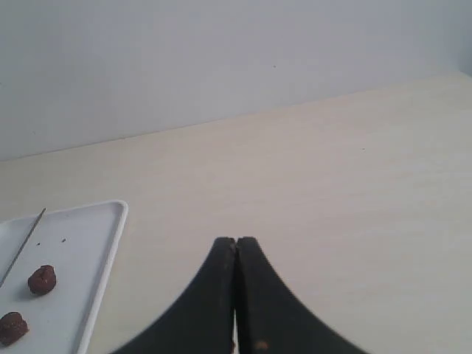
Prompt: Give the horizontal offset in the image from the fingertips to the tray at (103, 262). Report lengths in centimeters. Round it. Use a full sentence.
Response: The off-center distance of the tray at (103, 262) from the gripper centerline is 14 centimeters to the left.

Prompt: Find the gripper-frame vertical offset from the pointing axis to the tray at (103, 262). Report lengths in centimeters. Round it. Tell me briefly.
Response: Shift 17 centimeters down.

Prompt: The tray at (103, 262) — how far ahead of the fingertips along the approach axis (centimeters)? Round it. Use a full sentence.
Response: The tray at (103, 262) lies ahead of the gripper tips, along the gripper axis, by 24 centimeters.

